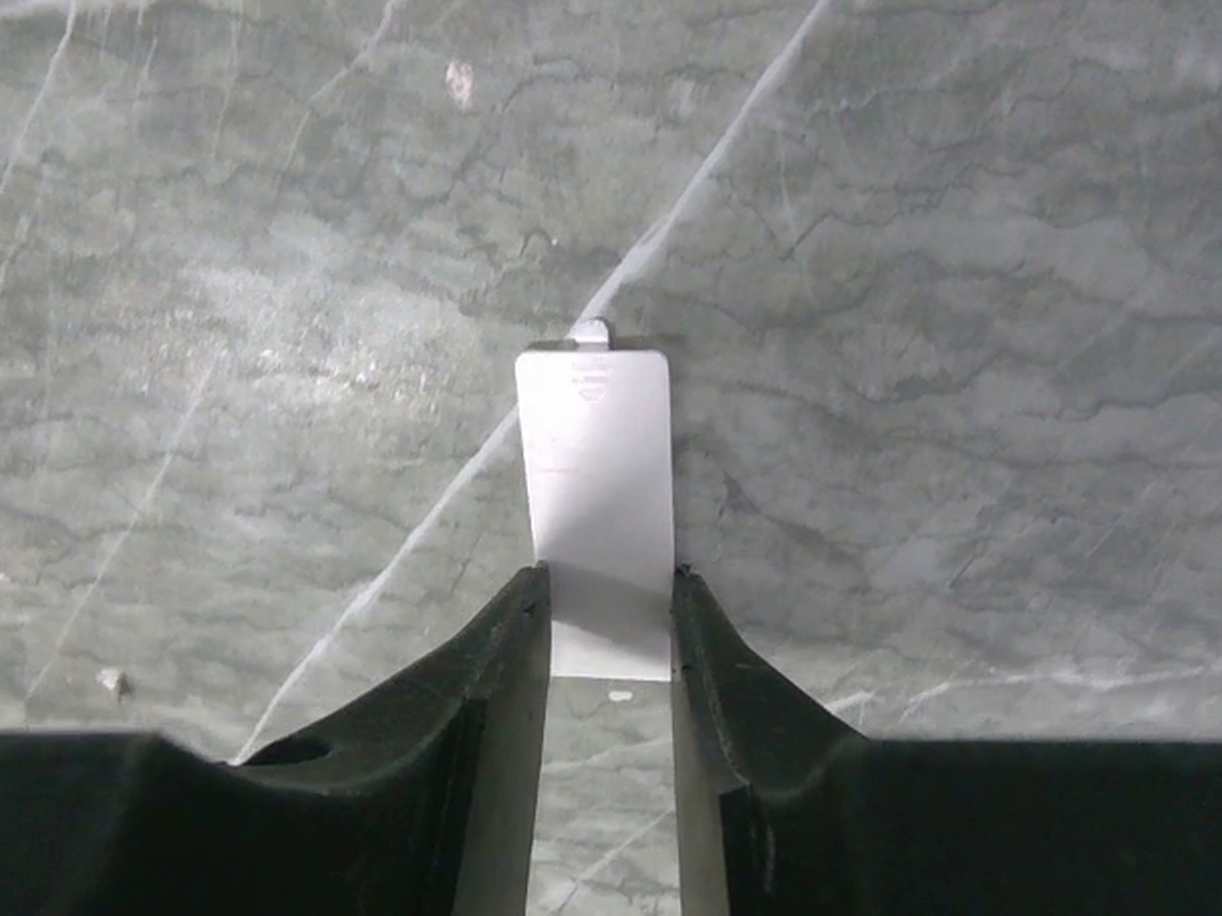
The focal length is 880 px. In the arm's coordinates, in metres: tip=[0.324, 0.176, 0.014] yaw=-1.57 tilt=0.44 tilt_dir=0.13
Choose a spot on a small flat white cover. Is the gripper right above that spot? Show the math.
Small flat white cover: at (594, 453)
Where the gripper would land: (611, 580)
Gap right in the image ≈ -0.003 m
Gap up in the image ≈ 0.024 m
Image right, in the arm's axes = (cos(yaw), sin(yaw)) = (cos(-1.57), sin(-1.57)) = (0.001, -1.000)
Image up, in the arm's axes = (-sin(yaw), cos(yaw)) = (1.000, 0.001)
Move = gap right × image right + gap up × image up = -0.003 × (0.001, -1.000) + 0.024 × (1.000, 0.001) = (0.024, 0.003) m
Goal = tip + move = (0.324, 0.176) + (0.024, 0.003) = (0.348, 0.179) m
Length of the move = √(0.024² + 0.003²) = 0.024 m
Lined up (within 0.02 m)? 0.024 ≥ 0.02, so no
